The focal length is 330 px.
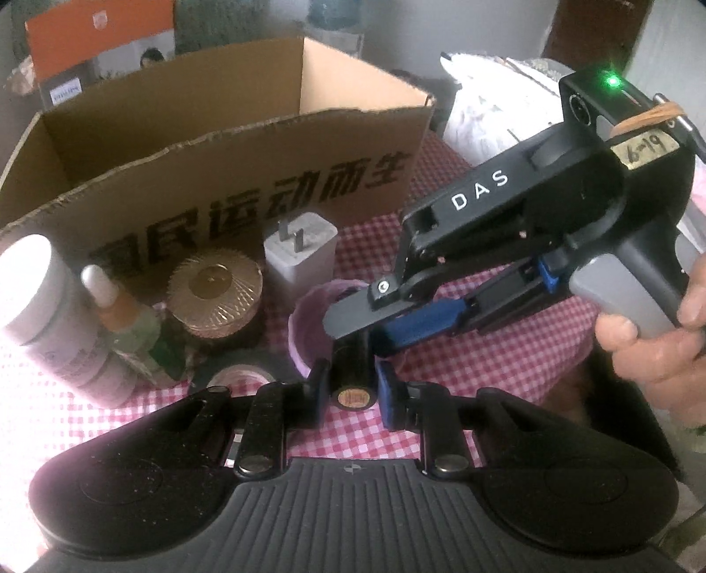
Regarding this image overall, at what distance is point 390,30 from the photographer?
144.7 cm

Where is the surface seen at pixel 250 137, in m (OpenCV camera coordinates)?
(-0.052, -0.077, 0.149)

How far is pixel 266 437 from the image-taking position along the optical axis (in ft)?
0.230

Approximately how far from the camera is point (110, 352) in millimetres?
136

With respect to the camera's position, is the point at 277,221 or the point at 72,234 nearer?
the point at 72,234

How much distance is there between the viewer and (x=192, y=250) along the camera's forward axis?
0.605 ft

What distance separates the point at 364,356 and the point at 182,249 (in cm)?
12.5

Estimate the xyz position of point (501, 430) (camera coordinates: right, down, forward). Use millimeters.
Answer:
(36, 34, 70)

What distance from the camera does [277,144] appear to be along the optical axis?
16.2 cm

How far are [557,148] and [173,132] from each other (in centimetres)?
35.3

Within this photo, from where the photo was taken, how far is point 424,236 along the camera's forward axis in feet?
0.336

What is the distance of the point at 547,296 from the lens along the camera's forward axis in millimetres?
149

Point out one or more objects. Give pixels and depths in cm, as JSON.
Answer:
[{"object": "checked cloth", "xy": [508, 353], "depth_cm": 21.2}, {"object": "black cylinder", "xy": [353, 375], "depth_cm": 13.5}]

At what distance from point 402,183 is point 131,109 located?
0.279 metres

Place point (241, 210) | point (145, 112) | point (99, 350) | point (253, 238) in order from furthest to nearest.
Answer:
point (145, 112)
point (253, 238)
point (241, 210)
point (99, 350)

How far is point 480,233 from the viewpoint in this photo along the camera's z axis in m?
0.100

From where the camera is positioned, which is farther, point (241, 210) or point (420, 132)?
point (420, 132)

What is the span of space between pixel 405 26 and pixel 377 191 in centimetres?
192.3
